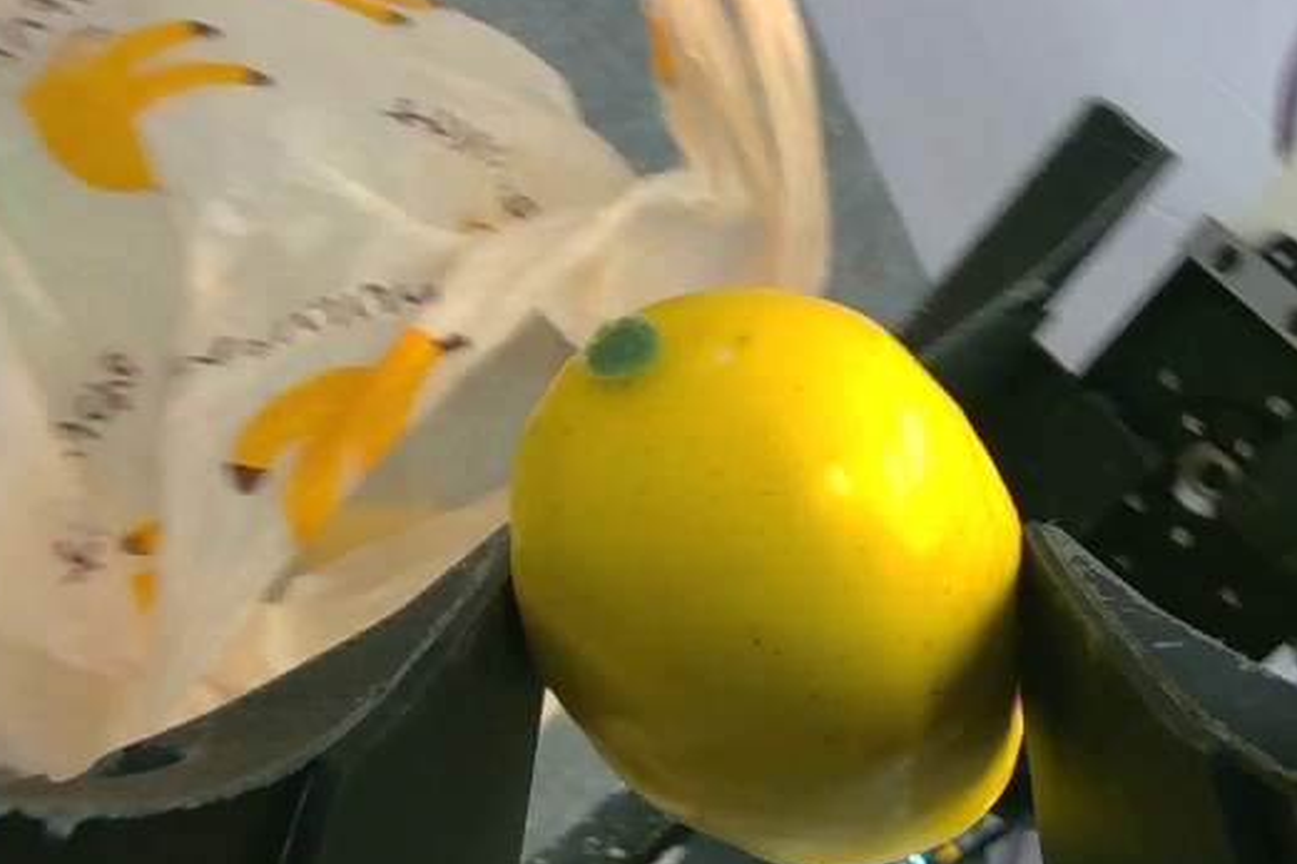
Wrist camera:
<question>Compared to 0.1m, is the plastic lemon at [765, 521] wider?
A) Yes
B) No</question>
<answer>B</answer>
<question>What is the depth value of the plastic bag at [192, 235]?
A) 1.033m
B) 0.254m
C) 0.512m</question>
<answer>B</answer>
